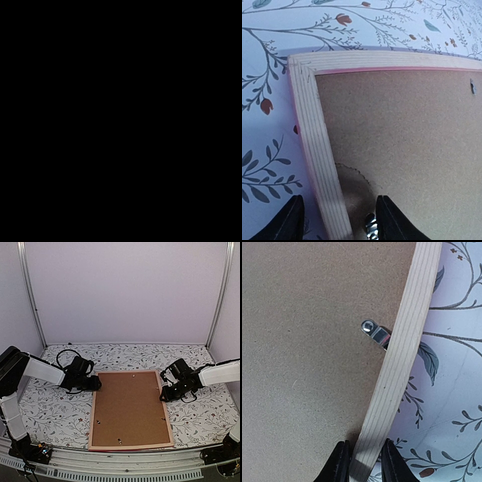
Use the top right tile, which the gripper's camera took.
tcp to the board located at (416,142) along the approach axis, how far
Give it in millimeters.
~37 millimeters.
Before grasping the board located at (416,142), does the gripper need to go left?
Nope.
